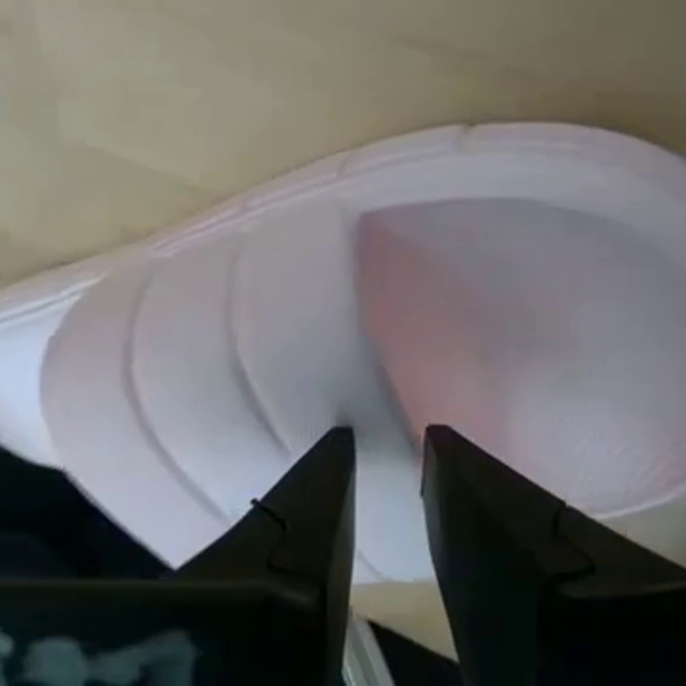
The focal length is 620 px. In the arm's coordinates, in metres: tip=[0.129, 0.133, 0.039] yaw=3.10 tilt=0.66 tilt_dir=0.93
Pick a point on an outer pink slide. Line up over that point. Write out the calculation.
Outer pink slide: pixel (494, 279)
Where the gripper would land: (444, 314)
Error right in the picture ≈ 0.008 m
Error up in the picture ≈ 0.010 m
Picture right, in the arm's axes = (cos(yaw), sin(yaw)) = (cos(3.10), sin(3.10)) = (-0.999, 0.042)
Picture up, in the arm's axes = (-sin(yaw), cos(yaw)) = (-0.042, -0.999)
Move = error right * picture right + error up * picture up = 0.008 * (-0.999, 0.042) + 0.010 * (-0.042, -0.999) = (-0.008, -0.010) m
New position = tip + move = (0.129, 0.133) + (-0.008, -0.010) = (0.121, 0.123) m
Distance to move = sqrt((-0.008)^2 + (-0.010)^2) = 0.013 m
Lined up already (within 0.02 m)? 0.013 < 0.02, so yes
